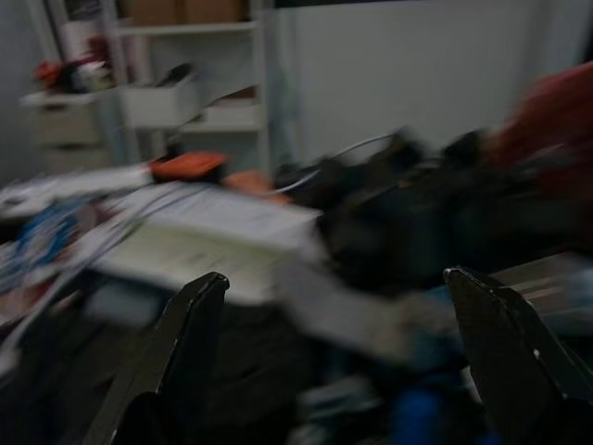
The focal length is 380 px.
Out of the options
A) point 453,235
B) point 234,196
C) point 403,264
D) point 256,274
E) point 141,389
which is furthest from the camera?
point 234,196

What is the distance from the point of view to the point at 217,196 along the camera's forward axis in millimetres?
313

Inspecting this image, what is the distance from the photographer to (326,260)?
0.23 metres

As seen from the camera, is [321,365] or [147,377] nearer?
[147,377]

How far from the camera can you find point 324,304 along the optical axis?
201 mm

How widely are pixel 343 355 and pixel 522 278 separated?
97 mm

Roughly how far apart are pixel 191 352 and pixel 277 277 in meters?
0.15

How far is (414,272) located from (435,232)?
0.074 feet

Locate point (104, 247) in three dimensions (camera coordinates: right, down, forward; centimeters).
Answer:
(-14.1, 2.0, 26.3)

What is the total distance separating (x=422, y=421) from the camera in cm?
17.4

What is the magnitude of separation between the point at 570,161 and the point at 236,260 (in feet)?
0.70

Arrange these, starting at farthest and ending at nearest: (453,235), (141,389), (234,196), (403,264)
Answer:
(234,196)
(453,235)
(403,264)
(141,389)

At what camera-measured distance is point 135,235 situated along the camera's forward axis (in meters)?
0.27

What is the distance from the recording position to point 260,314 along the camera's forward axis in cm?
22.1

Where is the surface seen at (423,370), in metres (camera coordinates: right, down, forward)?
(0.062, 0.079, 0.195)

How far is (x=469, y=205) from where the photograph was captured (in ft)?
0.69

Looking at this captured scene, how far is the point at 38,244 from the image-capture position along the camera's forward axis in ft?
1.12

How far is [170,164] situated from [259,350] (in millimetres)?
274

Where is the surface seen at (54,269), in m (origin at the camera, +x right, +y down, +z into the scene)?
(-0.219, 0.044, 0.325)

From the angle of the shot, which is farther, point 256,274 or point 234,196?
point 234,196

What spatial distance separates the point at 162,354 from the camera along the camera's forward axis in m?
0.07

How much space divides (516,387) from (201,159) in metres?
0.39

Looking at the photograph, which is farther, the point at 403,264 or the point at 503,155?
the point at 503,155
